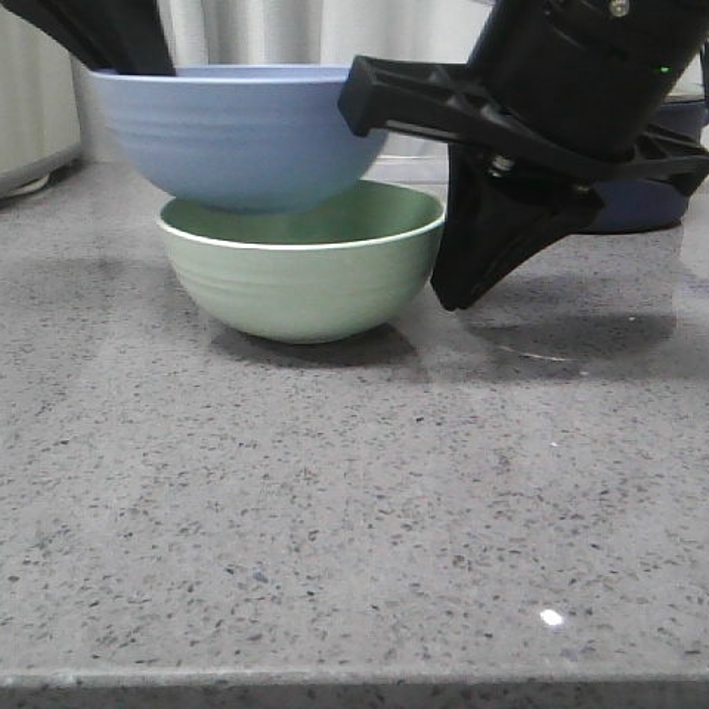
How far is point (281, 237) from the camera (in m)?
0.398
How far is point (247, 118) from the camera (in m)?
0.264
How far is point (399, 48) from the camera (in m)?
0.787
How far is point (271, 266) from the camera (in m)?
0.278
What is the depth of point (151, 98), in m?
0.267
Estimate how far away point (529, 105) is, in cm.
24.3
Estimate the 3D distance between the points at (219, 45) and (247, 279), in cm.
62.7
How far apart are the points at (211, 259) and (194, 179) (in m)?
0.032
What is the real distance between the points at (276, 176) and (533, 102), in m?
0.100
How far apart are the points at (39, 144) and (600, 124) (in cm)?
50.6
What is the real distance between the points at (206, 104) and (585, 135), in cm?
13.3
